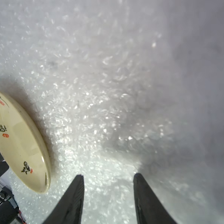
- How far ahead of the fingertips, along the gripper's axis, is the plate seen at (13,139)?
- 9.3 centimetres
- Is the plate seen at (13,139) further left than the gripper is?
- Yes
